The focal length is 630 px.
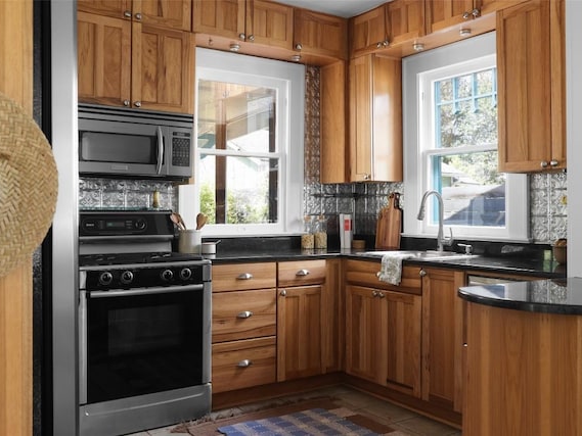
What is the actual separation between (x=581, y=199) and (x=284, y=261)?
1811 mm

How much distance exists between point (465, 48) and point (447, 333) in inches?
73.3

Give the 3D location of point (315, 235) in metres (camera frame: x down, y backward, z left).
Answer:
(0.13, -4.59, -0.18)

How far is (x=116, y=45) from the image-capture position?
11.8ft

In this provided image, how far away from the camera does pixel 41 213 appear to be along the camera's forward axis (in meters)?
1.47

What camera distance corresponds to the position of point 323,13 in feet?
14.5

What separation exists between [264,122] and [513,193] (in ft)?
6.04

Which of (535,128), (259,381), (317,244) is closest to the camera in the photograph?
(535,128)

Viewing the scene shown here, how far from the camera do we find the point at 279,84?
181 inches

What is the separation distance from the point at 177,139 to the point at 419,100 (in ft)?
5.73

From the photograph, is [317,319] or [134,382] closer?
[134,382]

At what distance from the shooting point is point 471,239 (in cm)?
397

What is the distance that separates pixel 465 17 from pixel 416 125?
965mm

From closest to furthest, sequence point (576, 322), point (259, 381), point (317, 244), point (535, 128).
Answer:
point (576, 322) < point (535, 128) < point (259, 381) < point (317, 244)

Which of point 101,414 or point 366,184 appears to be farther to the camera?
point 366,184

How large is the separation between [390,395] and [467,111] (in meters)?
1.90

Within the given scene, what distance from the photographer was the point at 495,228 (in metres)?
3.87

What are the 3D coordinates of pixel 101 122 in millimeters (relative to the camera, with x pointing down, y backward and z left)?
(-540, -3536, 1062)

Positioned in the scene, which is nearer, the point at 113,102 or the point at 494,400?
the point at 494,400

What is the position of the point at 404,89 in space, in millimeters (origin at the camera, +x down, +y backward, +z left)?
(-925, -4476, -816)

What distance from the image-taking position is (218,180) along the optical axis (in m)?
4.36

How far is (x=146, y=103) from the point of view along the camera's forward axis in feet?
12.2

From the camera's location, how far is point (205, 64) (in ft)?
13.9
